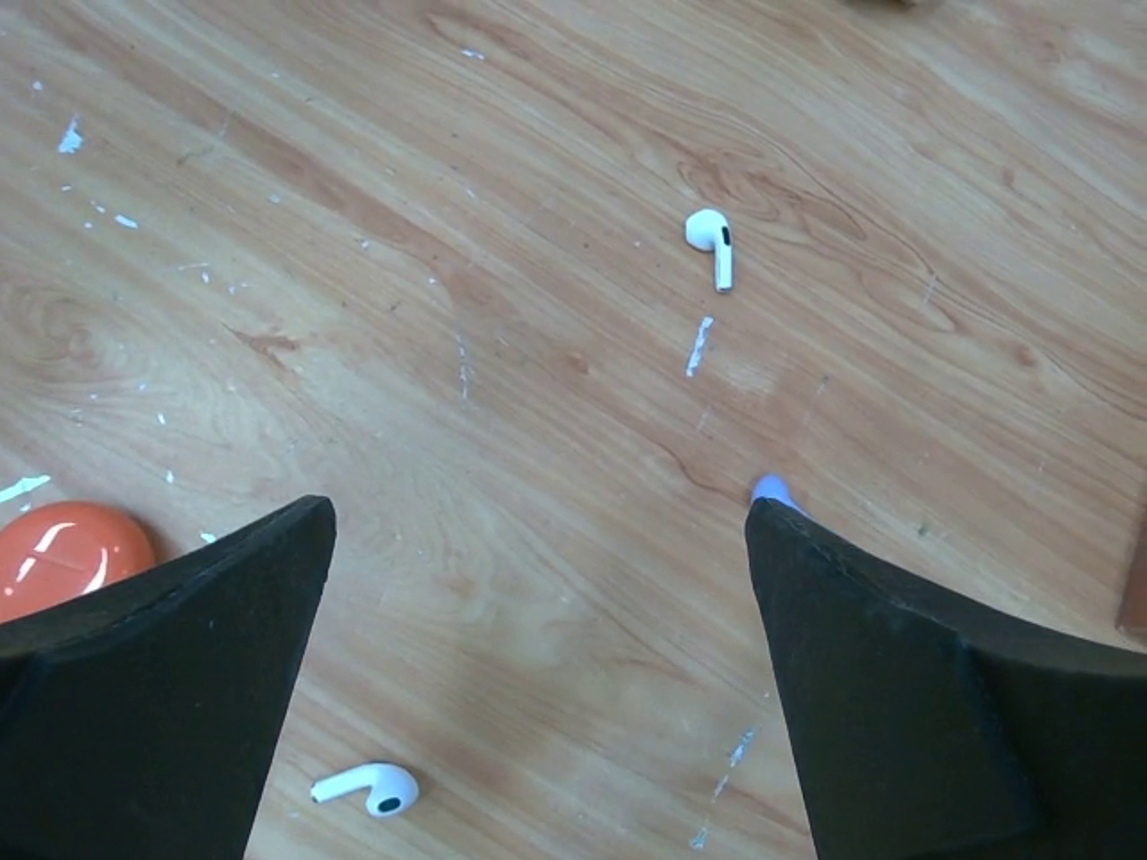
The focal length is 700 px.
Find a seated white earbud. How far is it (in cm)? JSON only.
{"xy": [391, 787], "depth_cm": 20.9}
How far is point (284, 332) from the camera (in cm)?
25.3
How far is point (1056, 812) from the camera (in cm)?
6.1
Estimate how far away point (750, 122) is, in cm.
29.6
